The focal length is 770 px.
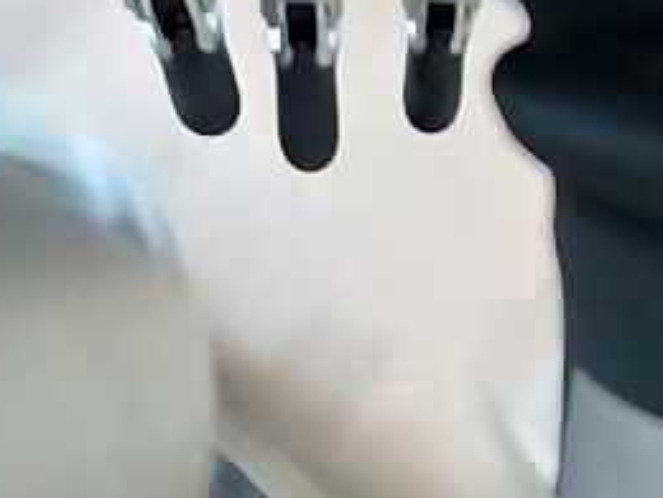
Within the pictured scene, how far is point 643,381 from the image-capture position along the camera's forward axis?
63 millimetres

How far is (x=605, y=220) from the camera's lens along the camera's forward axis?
62mm

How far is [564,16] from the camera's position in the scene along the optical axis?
0.057 metres

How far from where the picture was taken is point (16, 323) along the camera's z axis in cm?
12.1

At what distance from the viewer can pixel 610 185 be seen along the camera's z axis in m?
0.060
